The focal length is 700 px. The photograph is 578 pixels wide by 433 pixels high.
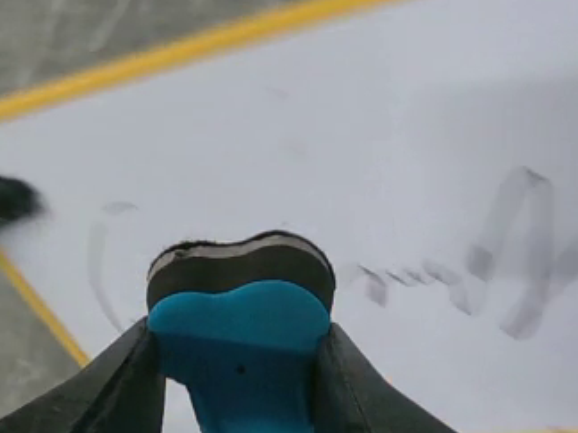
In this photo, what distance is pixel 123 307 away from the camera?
0.934 feet

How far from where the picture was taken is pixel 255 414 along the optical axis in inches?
5.52

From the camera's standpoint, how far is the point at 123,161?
0.233 metres

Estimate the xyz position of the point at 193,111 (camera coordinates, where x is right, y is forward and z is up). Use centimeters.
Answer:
(-3.0, 21.6, 3.2)

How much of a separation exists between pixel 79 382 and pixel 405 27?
128 mm

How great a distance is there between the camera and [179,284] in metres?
0.127

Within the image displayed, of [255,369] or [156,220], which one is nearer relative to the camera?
[255,369]

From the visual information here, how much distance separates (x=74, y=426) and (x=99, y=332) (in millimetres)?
220

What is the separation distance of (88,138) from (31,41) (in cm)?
29.1

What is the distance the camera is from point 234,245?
0.139m

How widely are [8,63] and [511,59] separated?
1.337 ft

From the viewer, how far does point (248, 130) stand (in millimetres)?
218

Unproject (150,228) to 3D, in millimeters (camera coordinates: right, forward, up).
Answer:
(-50, 253, -5)

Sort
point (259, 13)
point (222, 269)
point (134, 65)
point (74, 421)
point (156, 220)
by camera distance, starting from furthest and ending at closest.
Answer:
point (259, 13), point (156, 220), point (134, 65), point (222, 269), point (74, 421)

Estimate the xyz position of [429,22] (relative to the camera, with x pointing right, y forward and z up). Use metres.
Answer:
(0.036, 0.185, 0.050)

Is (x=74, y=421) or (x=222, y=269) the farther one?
(x=222, y=269)

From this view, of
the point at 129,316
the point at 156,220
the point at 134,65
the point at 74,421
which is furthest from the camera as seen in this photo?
the point at 129,316

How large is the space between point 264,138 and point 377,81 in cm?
4.0

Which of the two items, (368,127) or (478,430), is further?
(478,430)

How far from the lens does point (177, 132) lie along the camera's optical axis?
223 mm

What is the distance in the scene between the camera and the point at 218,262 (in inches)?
5.10

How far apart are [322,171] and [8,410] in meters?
0.438

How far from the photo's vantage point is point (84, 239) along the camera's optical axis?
0.858 ft
